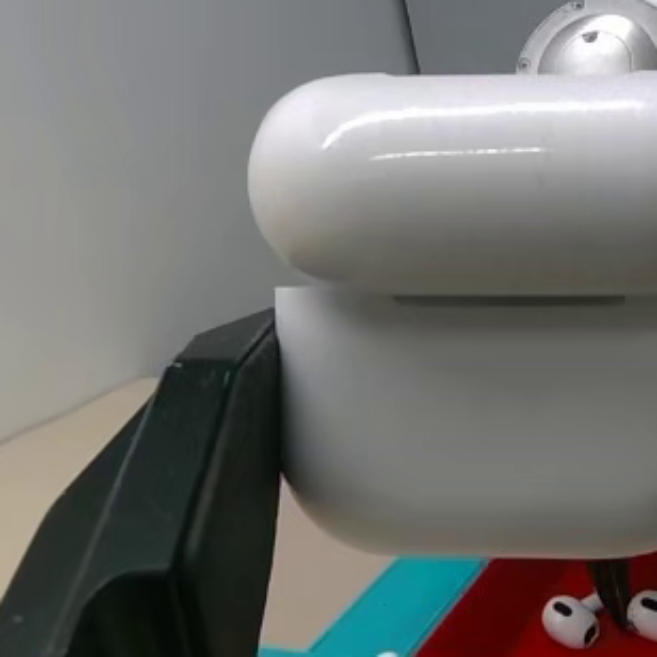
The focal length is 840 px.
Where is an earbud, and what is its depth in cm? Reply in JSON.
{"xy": [570, 619], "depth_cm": 26.7}
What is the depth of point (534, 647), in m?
0.272
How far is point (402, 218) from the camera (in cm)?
7.6
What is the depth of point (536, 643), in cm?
27.3
